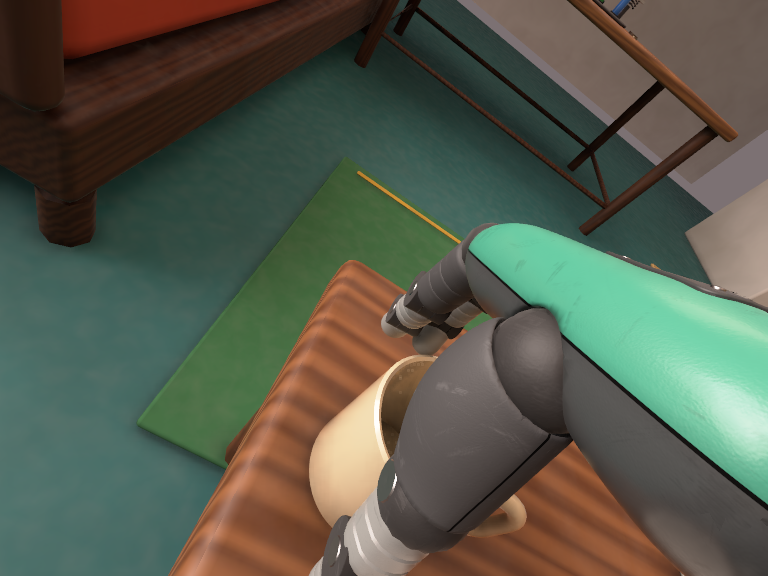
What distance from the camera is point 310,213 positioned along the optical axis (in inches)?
46.47

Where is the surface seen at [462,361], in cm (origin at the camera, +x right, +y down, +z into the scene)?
(2.0, 1.8, 10.0)

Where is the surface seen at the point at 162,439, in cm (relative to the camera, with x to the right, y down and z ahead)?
(-38.2, 26.2, 69.0)

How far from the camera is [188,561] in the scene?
0.694ft

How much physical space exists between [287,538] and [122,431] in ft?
1.915

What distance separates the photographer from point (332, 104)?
5.471 ft

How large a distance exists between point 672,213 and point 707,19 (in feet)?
8.500

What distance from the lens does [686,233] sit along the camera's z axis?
3.644 metres

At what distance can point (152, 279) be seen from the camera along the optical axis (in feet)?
2.764

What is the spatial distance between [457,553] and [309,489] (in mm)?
118

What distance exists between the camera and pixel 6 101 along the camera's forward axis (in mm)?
586

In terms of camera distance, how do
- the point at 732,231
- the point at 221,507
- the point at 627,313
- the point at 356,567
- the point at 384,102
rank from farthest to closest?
the point at 732,231, the point at 384,102, the point at 221,507, the point at 356,567, the point at 627,313

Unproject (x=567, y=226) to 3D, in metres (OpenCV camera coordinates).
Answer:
(1.039, -0.348, 2.263)

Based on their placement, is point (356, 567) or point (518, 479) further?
point (356, 567)

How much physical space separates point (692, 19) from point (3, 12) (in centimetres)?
641.2

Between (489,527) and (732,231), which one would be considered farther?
(732,231)

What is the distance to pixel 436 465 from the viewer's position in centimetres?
10.2

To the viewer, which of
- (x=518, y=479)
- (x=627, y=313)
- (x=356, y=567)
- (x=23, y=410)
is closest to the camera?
(x=627, y=313)

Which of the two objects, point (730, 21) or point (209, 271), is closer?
point (209, 271)

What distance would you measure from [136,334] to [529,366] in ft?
2.779

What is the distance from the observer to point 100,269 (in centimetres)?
79.9

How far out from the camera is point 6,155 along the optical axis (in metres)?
0.659

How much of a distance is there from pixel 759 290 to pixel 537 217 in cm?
197.1
